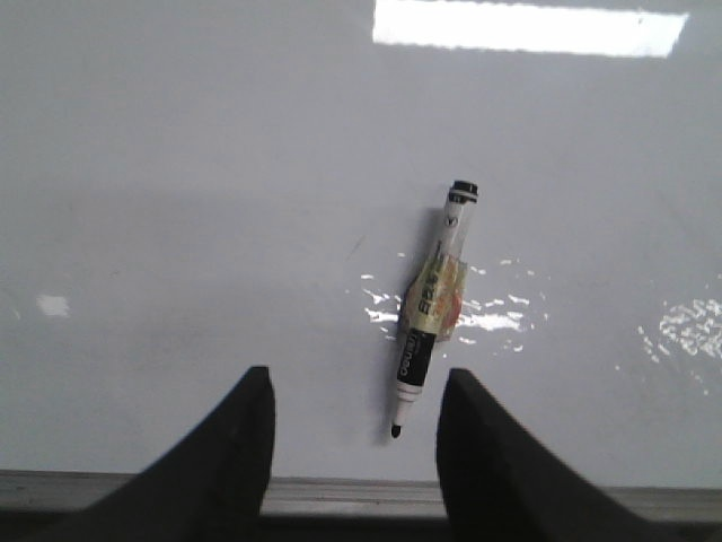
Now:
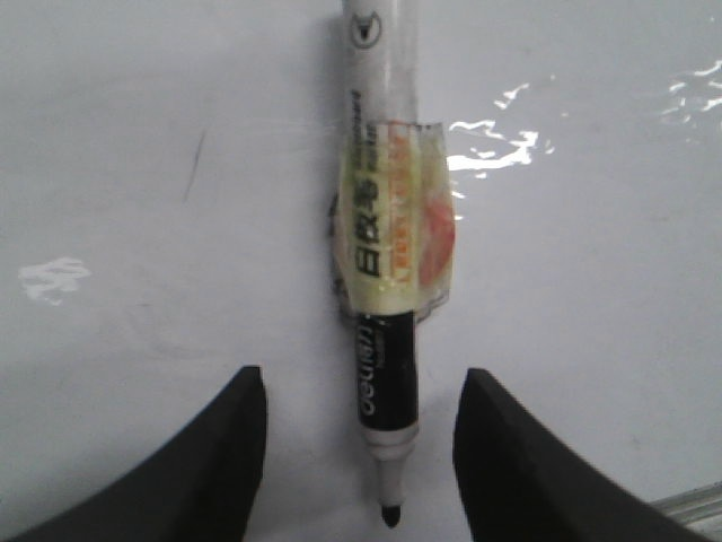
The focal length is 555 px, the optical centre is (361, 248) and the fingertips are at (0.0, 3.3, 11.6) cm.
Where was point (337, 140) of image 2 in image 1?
[420, 257]
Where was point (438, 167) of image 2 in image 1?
[461, 280]
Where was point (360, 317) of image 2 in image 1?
[413, 329]
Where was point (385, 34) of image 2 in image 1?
[457, 225]
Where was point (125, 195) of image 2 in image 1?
[321, 250]
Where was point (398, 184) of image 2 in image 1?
[446, 280]
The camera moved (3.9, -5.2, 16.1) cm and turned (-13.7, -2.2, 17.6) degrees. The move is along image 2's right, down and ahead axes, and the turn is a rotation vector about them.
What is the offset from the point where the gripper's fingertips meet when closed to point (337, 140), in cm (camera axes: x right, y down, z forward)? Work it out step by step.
Match in image 1: (420, 257)
Lens distortion: small
With the camera's turn undone = (420, 257) rotated by (13.7, 2.2, -17.6) degrees = (423, 102)
Shift in x = 423 - 337 = 86 px
Pixels from centre = 423 - 361 = 62 px
Depth = (focal length * move right - pixels from centre * move ahead) / shift = (555 * 3.9 - 62 * 16.1) / 86 = (2164.5 - 998.2) / 86 = 1166.3 / 86 = 13.6 cm
Right of the camera = (x - centre x) * depth / focal length = (337 - 361) * 13.6 / 555 = -0.6 cm
Down from the camera = (y - centre y) * depth / focal length = (140 - 248) * 13.6 / 555 = -2.6 cm
From the fingertips = (right, down, depth) - fingertips = (-0.6, -2.6, 13.6) - (0.0, 3.3, 11.6) = (-0.6, -5.9, 2.0) cm
Between the fingers? no
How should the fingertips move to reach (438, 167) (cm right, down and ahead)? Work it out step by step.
Match in image 1: (461, 280)
Lens distortion: small
With the camera's turn undone = (461, 280) rotated by (13.7, 2.2, -17.6) degrees = (470, 112)
Shift in y = 112 - 167 = -55 px
Pixels from centre = 112 - 248 = -136 px
Depth = (focal length * move down - pixels from centre * move ahead) / shift = (555 * (-5.2) - (-136) * 16.1) / (-55) = (-2886 - (-2189.6)) / (-55) = -696.4 / (-55) = 12.7 cm
Right of the camera = (x - centre x) * depth / focal length = (438 - 361) * 12.7 / 555 = 1.8 cm
Down from the camera = (y - centre y) * depth / focal length = (167 - 248) * 12.7 / 555 = -1.9 cm
From the fingertips = (right, down, depth) - fingertips = (1.8, -1.9, 12.7) - (0.0, 3.3, 11.6) = (1.8, -5.2, 1.1) cm
Between the fingers? no
